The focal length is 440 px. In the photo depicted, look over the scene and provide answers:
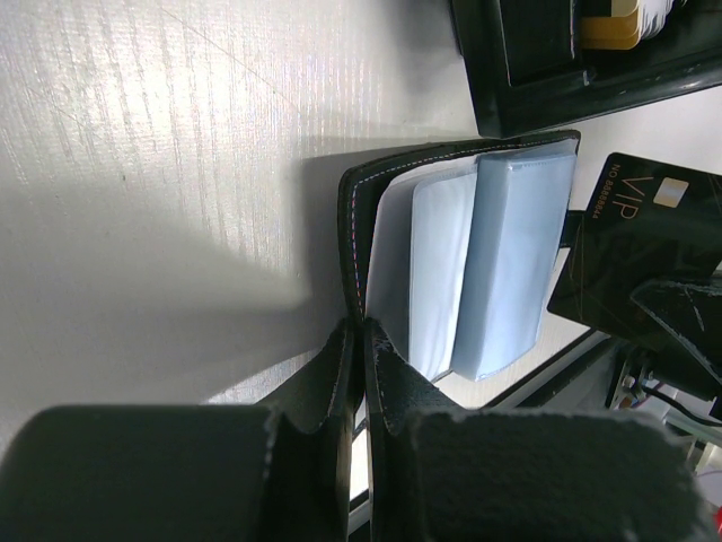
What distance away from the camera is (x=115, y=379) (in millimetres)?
109

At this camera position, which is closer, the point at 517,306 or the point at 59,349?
the point at 59,349

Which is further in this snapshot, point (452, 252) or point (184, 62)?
point (452, 252)

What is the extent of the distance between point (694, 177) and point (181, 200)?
0.654 feet

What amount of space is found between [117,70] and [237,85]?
24 millimetres

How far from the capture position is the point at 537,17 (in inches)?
4.32

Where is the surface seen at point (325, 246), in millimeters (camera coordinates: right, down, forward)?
(-16, -6, 136)

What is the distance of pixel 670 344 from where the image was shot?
0.681 feet

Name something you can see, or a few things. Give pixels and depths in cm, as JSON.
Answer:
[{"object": "black VIP card", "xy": [637, 243], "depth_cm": 20.9}]

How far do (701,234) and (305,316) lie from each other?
16.7cm

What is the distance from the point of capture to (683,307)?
196mm

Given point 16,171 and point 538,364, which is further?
point 538,364

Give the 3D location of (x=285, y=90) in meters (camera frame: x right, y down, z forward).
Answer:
(-0.023, -0.042, 0.110)

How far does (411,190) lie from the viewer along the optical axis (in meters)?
0.140

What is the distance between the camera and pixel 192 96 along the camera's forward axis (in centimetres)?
9.6

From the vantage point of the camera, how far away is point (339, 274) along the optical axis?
0.144 m

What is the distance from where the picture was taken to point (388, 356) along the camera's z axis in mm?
112
